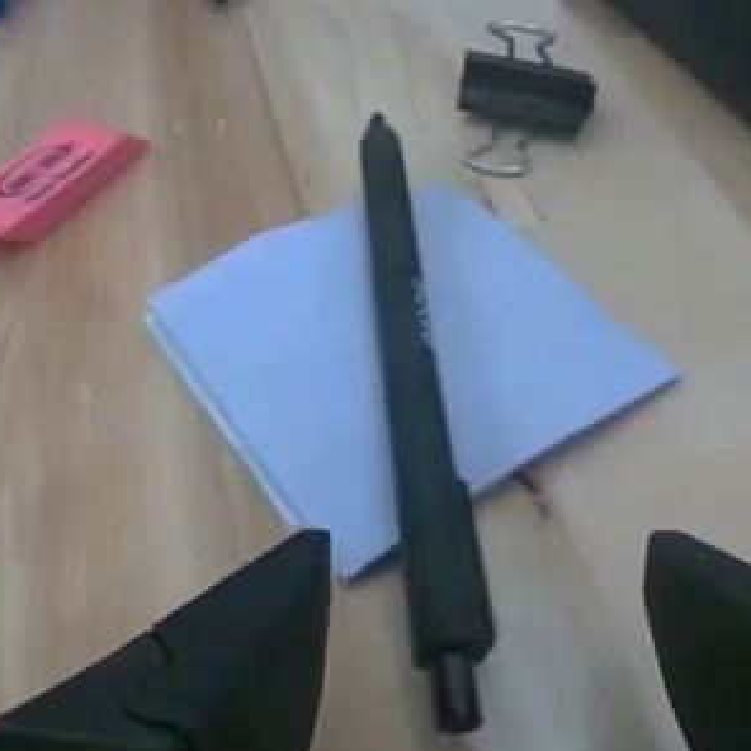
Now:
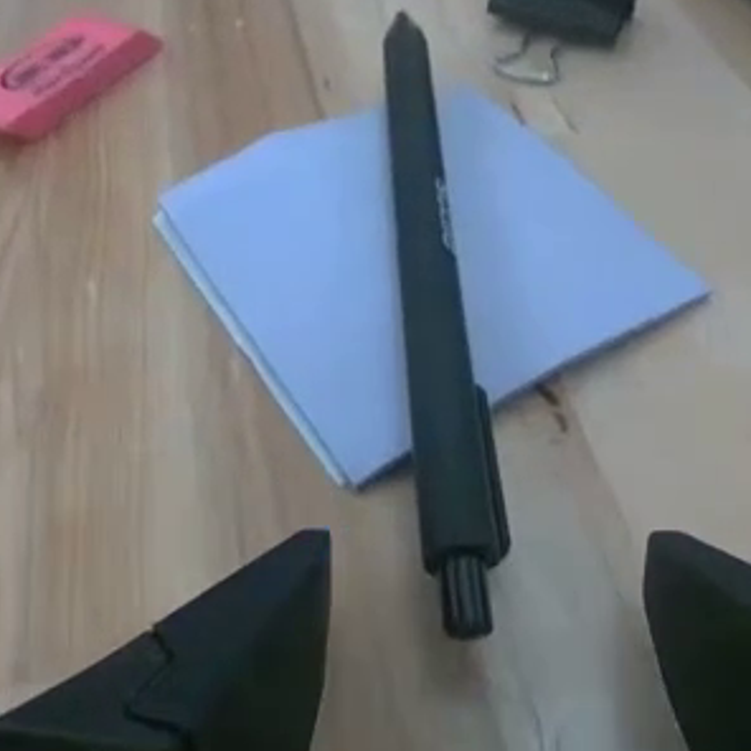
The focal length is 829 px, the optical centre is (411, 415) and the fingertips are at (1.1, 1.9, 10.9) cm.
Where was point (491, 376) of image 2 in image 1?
[472, 466]
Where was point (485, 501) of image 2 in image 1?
[471, 591]
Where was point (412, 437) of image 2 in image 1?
[399, 529]
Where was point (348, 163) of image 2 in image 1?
[329, 262]
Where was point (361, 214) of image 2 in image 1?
[344, 311]
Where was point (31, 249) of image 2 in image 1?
[27, 354]
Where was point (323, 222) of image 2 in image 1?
[308, 320]
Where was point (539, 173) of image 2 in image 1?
[513, 267]
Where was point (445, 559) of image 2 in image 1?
[434, 654]
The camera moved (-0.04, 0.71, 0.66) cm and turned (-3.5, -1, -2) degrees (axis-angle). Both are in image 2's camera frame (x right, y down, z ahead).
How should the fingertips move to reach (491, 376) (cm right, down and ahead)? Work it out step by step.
Same point in image 1: (472, 466)
Lens distortion: small
With the camera's turn undone = (472, 466) rotated by (3.5, 1, 2) degrees = (486, 418)
Disparity in y = 418 - 376 = 42 px
Pixels from centre = 418 - 415 = 3 px
Depth = (focal length * move down - pixels from centre * move ahead) / disparity = (829 * 0.71 - 3 * 0.66) / 42 = (588.59 - 1.98) / 42 = 586.61 / 42 = 14.0 cm
Right of the camera = (x - centre x) * depth / focal length = (491 - 411) * 14.0 / 829 = 1.4 cm
Down from the camera = (y - centre y) * depth / focal length = (376 - 415) * 14.0 / 829 = -0.7 cm
From the fingertips = (right, down, depth) - fingertips = (1.4, -0.7, 14.0) - (1.1, 1.9, 10.9) = (0.3, -2.6, 3.1) cm
Would the fingertips close on that exact spot? no
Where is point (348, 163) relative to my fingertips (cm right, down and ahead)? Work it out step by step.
Same point in image 1: (329, 262)
Lens distortion: small
With the camera's turn undone = (329, 262) rotated by (3.5, 1, 2) degrees = (349, 207)
Disparity in y = 207 - 163 = 44 px
Pixels from centre = 207 - 415 = -208 px
Depth = (focal length * move down - pixels from centre * move ahead) / disparity = (829 * 0.71 - (-208) * 0.66) / 44 = (588.59 - (-137.28)) / 44 = 725.87 / 44 = 16.5 cm
Right of the camera = (x - centre x) * depth / focal length = (348 - 411) * 16.5 / 829 = -1.3 cm
Down from the camera = (y - centre y) * depth / focal length = (163 - 415) * 16.5 / 829 = -5.0 cm
From the fingertips = (right, down, depth) - fingertips = (-1.3, -5.0, 16.5) - (1.1, 1.9, 10.9) = (-2.4, -6.9, 5.6) cm
Would the fingertips close on that exact spot? no
